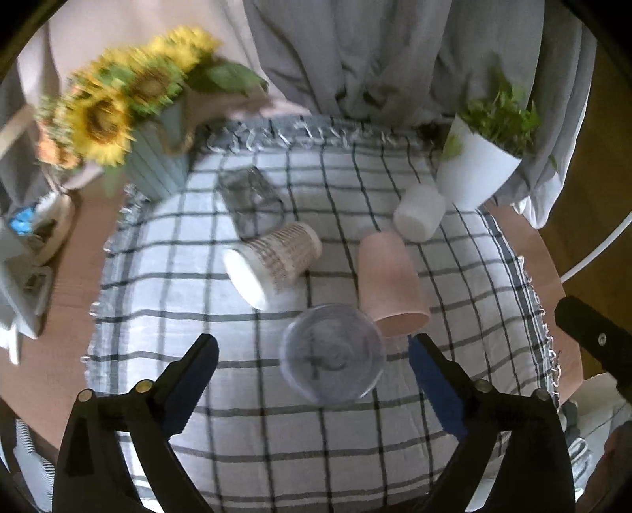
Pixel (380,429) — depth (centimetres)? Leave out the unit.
21.2
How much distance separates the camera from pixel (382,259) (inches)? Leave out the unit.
9.8
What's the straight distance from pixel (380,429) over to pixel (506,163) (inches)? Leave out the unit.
16.3
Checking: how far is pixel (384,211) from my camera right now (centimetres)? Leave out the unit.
36.0
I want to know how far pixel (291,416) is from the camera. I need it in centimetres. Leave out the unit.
21.6
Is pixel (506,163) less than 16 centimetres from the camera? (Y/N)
N
